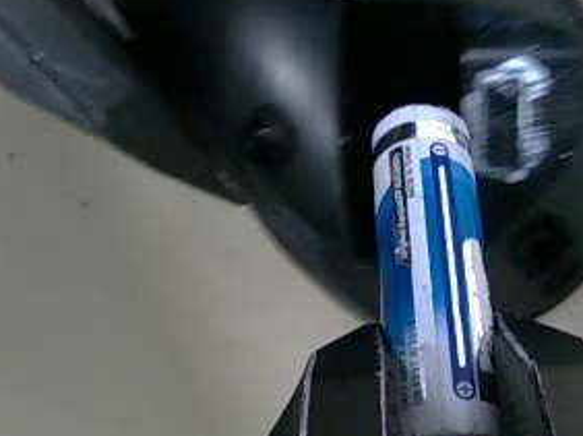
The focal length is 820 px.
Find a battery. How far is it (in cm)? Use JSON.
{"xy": [428, 213], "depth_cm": 9.9}
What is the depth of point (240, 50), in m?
0.120
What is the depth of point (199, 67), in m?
0.124
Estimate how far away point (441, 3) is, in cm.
11.5
